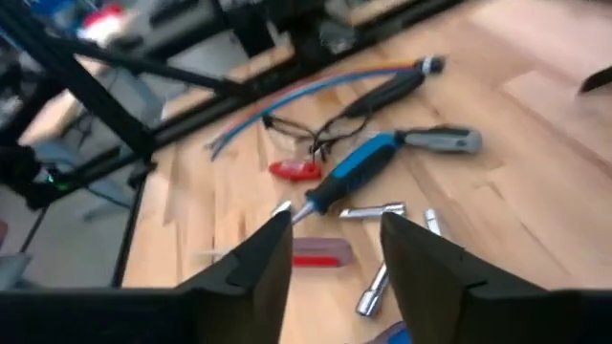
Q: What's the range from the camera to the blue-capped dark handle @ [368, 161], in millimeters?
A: 340
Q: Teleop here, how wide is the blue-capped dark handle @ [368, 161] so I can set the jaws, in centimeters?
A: 3.5
